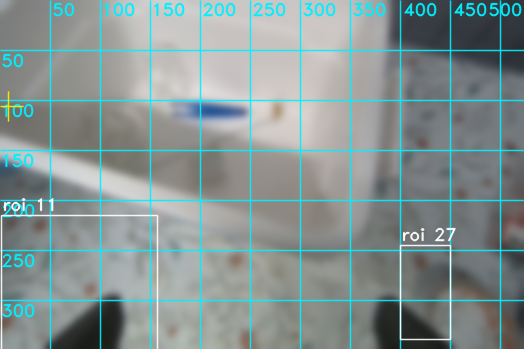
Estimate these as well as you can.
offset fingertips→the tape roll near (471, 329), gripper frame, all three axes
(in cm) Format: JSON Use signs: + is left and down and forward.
{"left_cm": -23.1, "down_cm": 17.8, "forward_cm": 10.2}
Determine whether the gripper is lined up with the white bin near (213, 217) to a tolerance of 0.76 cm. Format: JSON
{"value": false}
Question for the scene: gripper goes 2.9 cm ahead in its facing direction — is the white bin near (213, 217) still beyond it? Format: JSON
{"value": true}
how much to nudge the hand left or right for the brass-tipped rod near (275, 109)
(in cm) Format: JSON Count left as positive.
{"left_cm": -4.2}
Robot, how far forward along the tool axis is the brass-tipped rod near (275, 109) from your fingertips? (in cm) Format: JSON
{"value_cm": 30.5}
